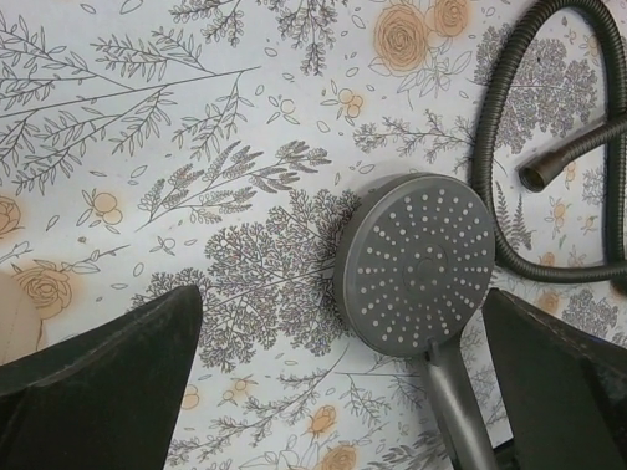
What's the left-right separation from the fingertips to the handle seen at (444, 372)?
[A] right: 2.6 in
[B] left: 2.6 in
[A]
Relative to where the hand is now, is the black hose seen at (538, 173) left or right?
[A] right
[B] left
[A]
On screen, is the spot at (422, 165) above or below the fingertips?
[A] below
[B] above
[B]
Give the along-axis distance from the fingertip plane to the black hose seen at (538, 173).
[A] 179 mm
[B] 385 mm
[A]
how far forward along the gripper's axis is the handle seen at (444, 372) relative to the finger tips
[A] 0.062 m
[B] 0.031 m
[A]
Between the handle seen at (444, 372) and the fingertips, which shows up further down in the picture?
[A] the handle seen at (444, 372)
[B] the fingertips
[A]
